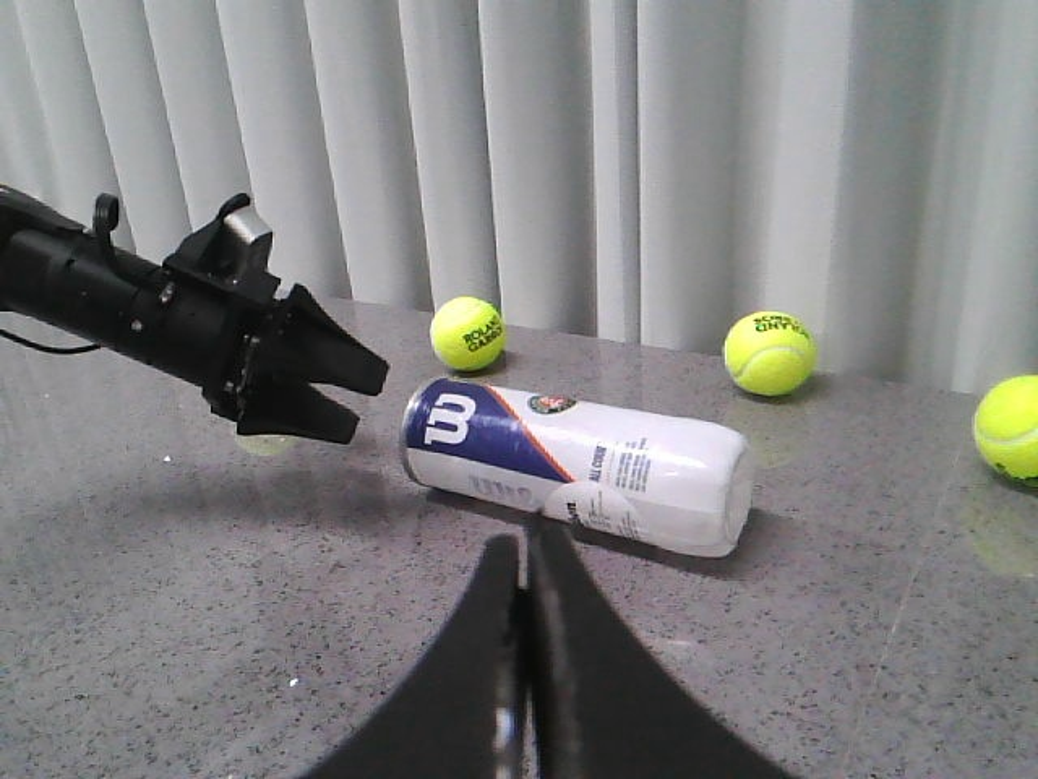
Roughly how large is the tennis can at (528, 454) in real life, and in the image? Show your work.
Real span: about 21.1 cm
Edges: (403, 429), (749, 498)
Span in pixels = sqrt((749 - 403)^2 + (498 - 429)^2) = 353 px
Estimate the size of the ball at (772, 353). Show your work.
Real span: about 6.6 cm
Edges: (724, 353), (814, 353)
Span in pixels = 814 - 724 = 90 px
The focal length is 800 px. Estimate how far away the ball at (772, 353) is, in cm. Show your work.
Distance = focal length * real span / span in pixels = 800 * 6.6 / 90 = 58.7 cm
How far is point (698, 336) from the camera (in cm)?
73.0
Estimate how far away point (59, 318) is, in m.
0.44
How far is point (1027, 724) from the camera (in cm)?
32.9
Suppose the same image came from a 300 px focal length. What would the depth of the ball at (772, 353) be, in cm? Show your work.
Distance = focal length * real span / span in pixels = 300 * 6.6 / 90 = 22.0 cm
